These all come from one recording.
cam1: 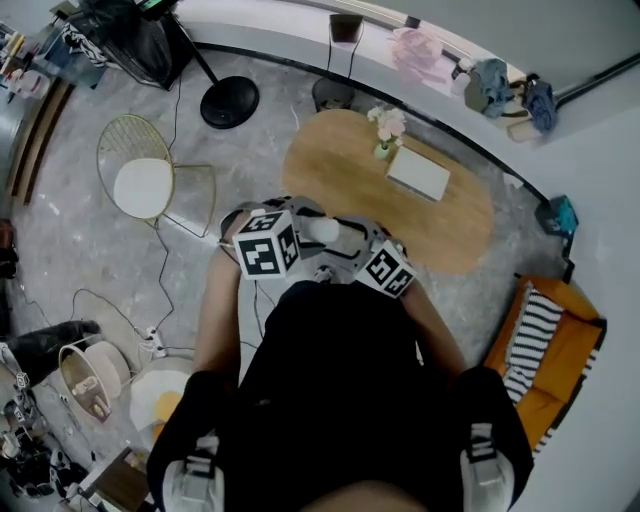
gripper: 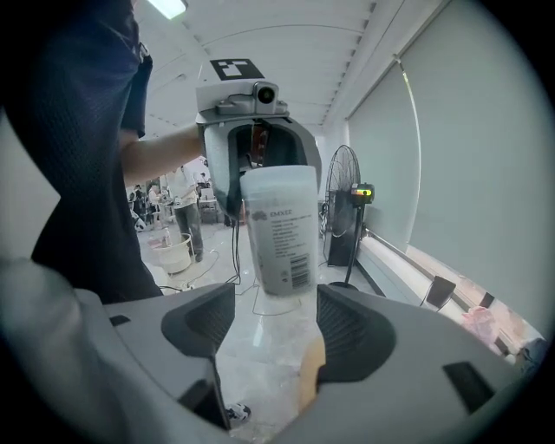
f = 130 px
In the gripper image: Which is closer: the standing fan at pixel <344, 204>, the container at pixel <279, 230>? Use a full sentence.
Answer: Looking at the standing fan at pixel <344, 204> and the container at pixel <279, 230>, what sits nearer the lens is the container.
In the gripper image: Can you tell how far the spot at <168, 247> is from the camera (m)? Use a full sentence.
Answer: Along the camera's viewing axis, the spot at <168, 247> is 1.34 m out.
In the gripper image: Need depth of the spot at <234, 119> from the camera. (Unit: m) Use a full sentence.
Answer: The estimated depth of the spot at <234, 119> from the camera is 0.12 m.
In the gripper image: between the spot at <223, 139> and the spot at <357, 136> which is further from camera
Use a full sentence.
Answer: Comparing the spot at <223, 139> with the spot at <357, 136>, the object at greater depth is the spot at <357, 136>.
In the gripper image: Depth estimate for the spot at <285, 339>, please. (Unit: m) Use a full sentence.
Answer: The spot at <285, 339> sits 0.81 m from the camera.
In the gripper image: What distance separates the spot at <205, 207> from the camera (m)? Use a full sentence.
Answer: The depth of the spot at <205, 207> is 3.61 m.
